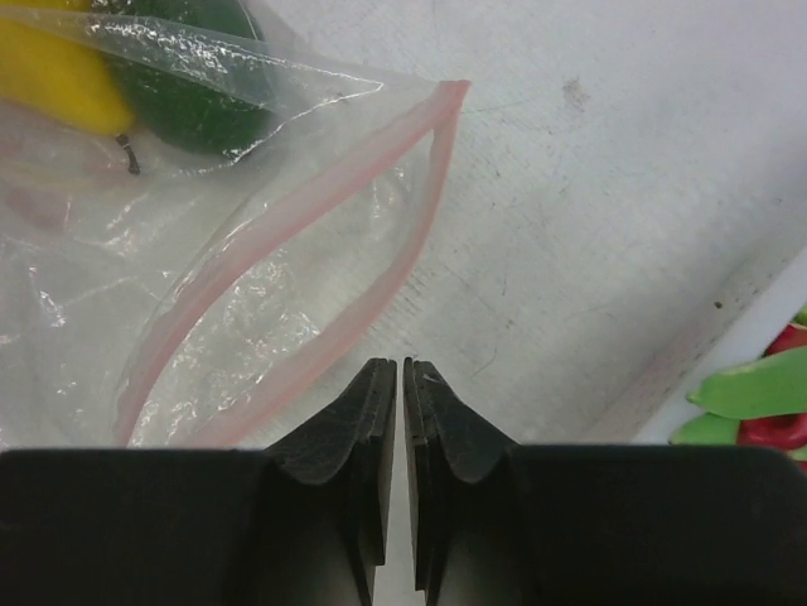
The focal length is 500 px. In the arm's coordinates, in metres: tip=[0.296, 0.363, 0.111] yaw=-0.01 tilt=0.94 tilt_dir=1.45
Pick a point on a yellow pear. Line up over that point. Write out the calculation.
Yellow pear: at (52, 75)
Going straight down, the gripper lands at: (362, 350)
Gap right in the picture ≈ -0.134 m
Gap up in the picture ≈ 0.116 m
Picture right, in the arm's axes = (cos(yaw), sin(yaw)) = (cos(-0.01), sin(-0.01)) = (1.000, -0.010)
Picture up, in the arm's axes = (-sin(yaw), cos(yaw)) = (0.010, 1.000)
Move = gap right × picture right + gap up × picture up = -0.134 × (1.000, -0.010) + 0.116 × (0.010, 1.000) = (-0.133, 0.117) m
Target = tip + move = (0.296, 0.363) + (-0.133, 0.117) = (0.163, 0.480) m
Length of the move = √((-0.133)² + 0.117²) = 0.177 m
Lined up to begin with (within 0.02 m)? 0.177 ≥ 0.02, so no
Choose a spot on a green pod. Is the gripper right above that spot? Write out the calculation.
Green pod: at (769, 385)
Going straight down, the gripper lands at: (362, 350)
Gap right in the picture ≈ 0.125 m
Gap up in the picture ≈ -0.008 m
Picture right, in the arm's axes = (cos(yaw), sin(yaw)) = (cos(-0.01), sin(-0.01)) = (1.000, -0.010)
Picture up, in the arm's axes = (-sin(yaw), cos(yaw)) = (0.010, 1.000)
Move = gap right × picture right + gap up × picture up = 0.125 × (1.000, -0.010) + (-0.008) × (0.010, 1.000) = (0.125, -0.009) m
Target = tip + move = (0.296, 0.363) + (0.125, -0.009) = (0.421, 0.354) m
Length of the move = √(0.125² + (-0.009)²) = 0.125 m
Lined up (within 0.02 m)? 0.125 ≥ 0.02, so no
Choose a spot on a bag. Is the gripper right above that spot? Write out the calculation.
Bag: at (183, 287)
Going straight down, the gripper lands at: (362, 350)
Gap right in the picture ≈ -0.087 m
Gap up in the picture ≈ 0.030 m
Picture right, in the arm's axes = (cos(yaw), sin(yaw)) = (cos(-0.01), sin(-0.01)) = (1.000, -0.010)
Picture up, in the arm's axes = (-sin(yaw), cos(yaw)) = (0.010, 1.000)
Move = gap right × picture right + gap up × picture up = -0.087 × (1.000, -0.010) + 0.030 × (0.010, 1.000) = (-0.087, 0.031) m
Target = tip + move = (0.296, 0.363) + (-0.087, 0.031) = (0.209, 0.394) m
Length of the move = √((-0.087)² + 0.031²) = 0.092 m
Lined up (within 0.02 m)? 0.092 ≥ 0.02, so no
